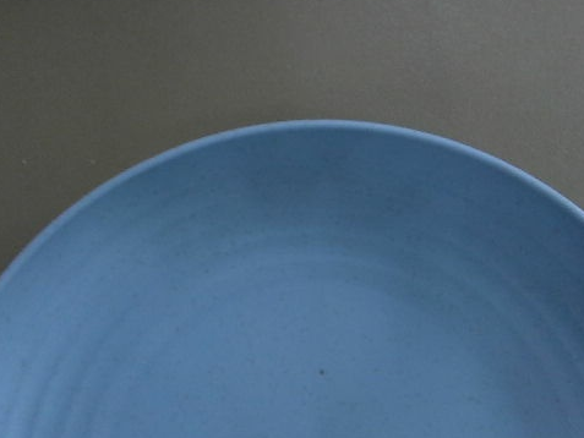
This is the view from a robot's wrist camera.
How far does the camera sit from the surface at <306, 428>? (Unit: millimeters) 175
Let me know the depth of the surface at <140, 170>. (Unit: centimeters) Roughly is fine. 16
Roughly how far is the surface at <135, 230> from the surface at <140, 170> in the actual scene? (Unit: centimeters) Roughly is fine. 2
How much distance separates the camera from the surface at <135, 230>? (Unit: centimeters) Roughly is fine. 16
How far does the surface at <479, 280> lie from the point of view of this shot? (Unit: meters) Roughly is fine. 0.18
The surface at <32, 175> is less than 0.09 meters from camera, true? no
